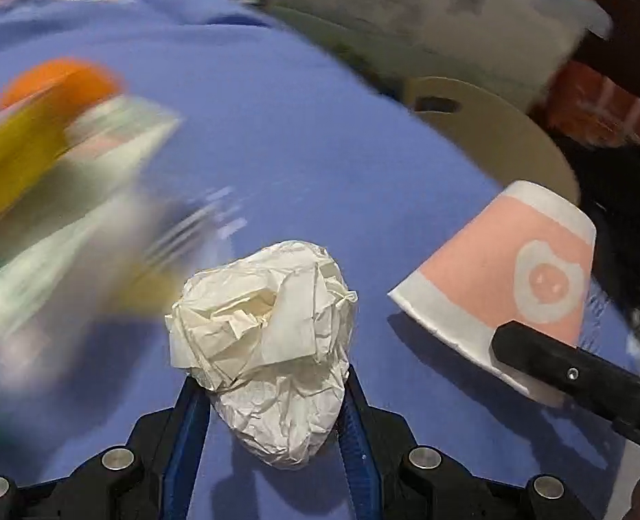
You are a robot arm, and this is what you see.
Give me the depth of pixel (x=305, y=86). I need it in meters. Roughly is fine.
0.32 meters, roughly.
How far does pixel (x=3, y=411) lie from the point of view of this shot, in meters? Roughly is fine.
The depth is 0.13 meters.
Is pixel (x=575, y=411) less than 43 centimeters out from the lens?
Yes.
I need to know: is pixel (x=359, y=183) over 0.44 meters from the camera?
No.
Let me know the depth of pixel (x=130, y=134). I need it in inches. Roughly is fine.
Approximately 6 inches.
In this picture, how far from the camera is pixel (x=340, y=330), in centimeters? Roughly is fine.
Pixel (x=340, y=330) sits about 10 centimeters away.
